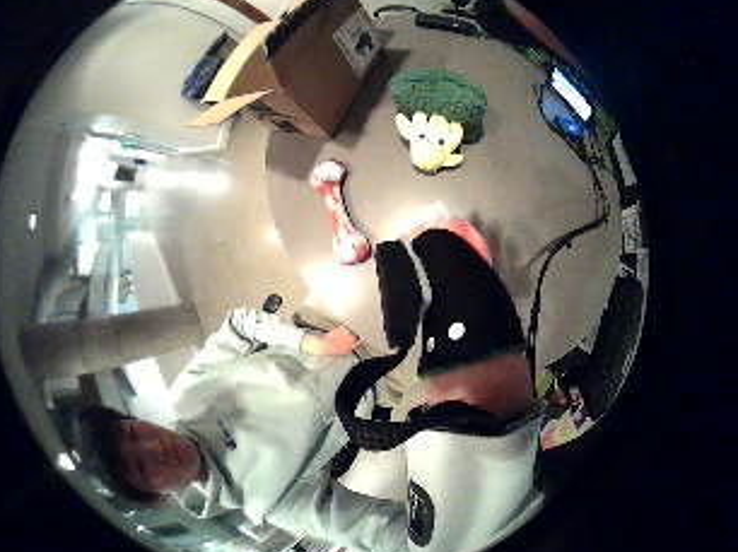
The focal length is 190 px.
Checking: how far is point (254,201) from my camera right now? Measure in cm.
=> 126.1 centimetres.
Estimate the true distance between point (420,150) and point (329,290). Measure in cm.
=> 27.1 centimetres.
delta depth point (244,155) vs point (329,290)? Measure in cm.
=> 91.3 centimetres.
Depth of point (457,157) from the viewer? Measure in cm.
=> 23.7 centimetres.
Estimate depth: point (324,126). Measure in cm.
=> 27.3 centimetres.
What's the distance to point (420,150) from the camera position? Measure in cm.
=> 23.2 centimetres.
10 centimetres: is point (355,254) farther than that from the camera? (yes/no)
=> Yes.
